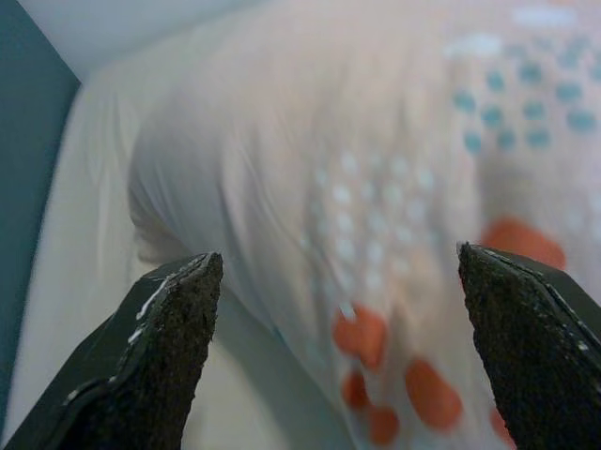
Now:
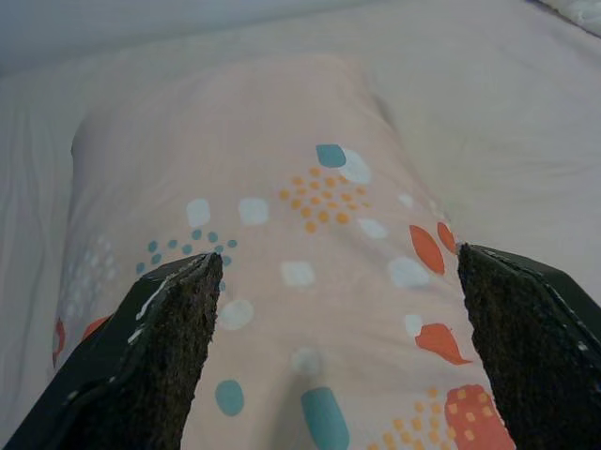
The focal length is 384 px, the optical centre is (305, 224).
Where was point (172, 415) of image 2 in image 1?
on the gripper
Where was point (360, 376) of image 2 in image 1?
out of view
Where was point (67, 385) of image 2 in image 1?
on the gripper
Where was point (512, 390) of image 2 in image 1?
on the gripper
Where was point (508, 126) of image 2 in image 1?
out of view
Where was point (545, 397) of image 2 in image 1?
on the gripper
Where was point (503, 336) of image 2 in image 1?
on the gripper
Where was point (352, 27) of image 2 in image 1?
out of view
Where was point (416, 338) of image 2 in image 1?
out of view
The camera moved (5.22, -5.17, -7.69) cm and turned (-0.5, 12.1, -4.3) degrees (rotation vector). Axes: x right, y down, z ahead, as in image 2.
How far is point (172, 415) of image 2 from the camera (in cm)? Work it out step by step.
Match in image 1: it moves with the camera, so can't triangulate
Depth by eye ≈ 7.5 cm
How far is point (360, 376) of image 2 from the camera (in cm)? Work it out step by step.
Match in image 1: out of view, so can't triangulate
Depth by eye ≈ 18.4 cm
